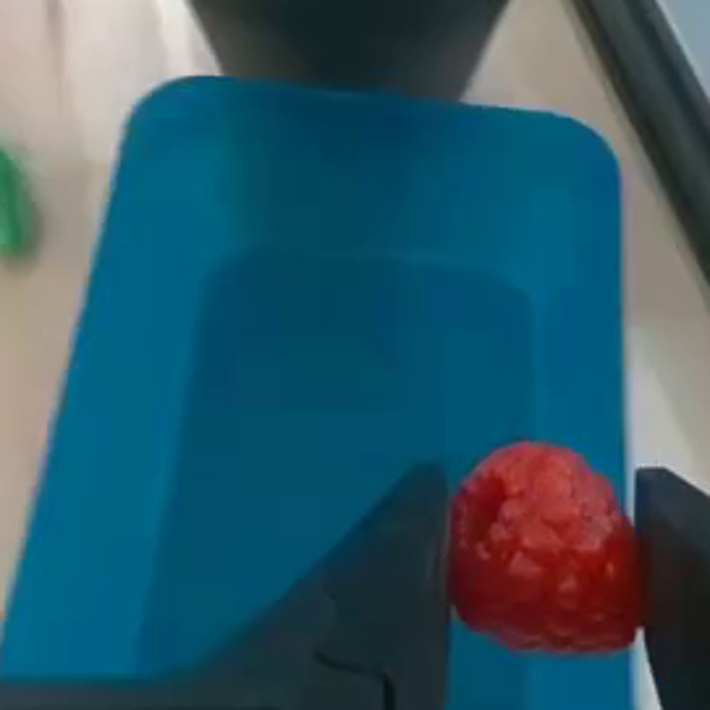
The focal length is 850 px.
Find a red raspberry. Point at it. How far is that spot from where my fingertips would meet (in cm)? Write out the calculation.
Where the fingertips would meet: at (525, 522), depth ≈ 10.9 cm
Red raspberry: at (543, 546), depth ≈ 9.5 cm
Forward = object depth - fingertip depth = 9.5 - 10.9 = -1.4 cm
Right of the fingertips ≈ 0.1 cm
Down from the fingertips ≈ 0.0 cm
Distance = √(forward² + right² + down²) = √((-1.4)² + 0.1² + 0.0²) = 1.4 cm
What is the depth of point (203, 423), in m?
0.26
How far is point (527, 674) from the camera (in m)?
0.24
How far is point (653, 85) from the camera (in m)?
0.31
